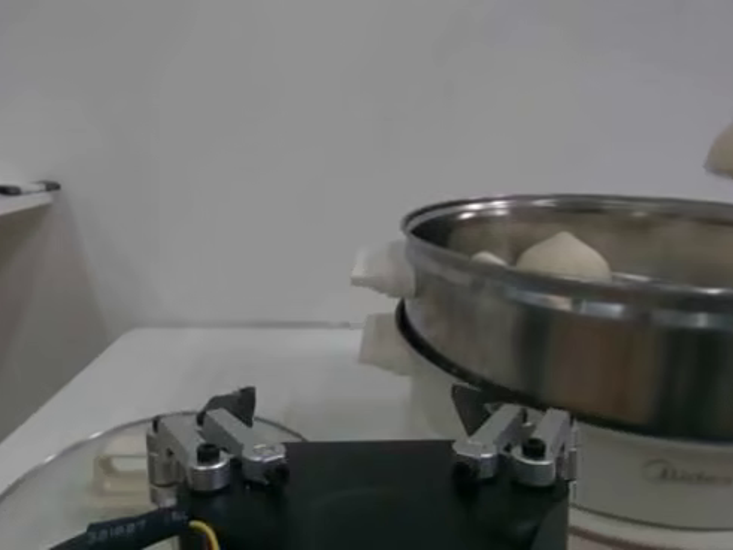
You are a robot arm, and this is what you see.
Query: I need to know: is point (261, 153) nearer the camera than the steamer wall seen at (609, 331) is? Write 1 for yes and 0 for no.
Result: 0
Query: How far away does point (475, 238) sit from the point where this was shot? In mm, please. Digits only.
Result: 439
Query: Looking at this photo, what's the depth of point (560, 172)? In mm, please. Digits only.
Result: 671
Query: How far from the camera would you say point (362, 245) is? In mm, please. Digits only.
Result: 701
